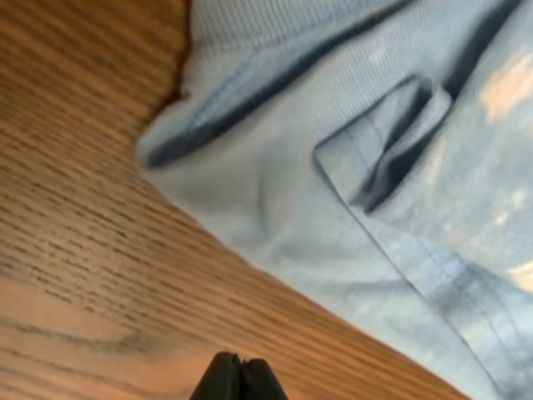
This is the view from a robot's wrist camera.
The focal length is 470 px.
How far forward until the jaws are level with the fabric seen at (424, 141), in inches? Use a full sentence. The approach-axis offset between the TCP and the fabric seen at (424, 141) is 2.2 inches.
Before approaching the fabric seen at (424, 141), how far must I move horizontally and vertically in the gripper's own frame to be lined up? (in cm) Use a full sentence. The sideways and vertical offset from the gripper's axis to the fabric seen at (424, 141) is 5.1 centimetres right and 3.3 centimetres up.
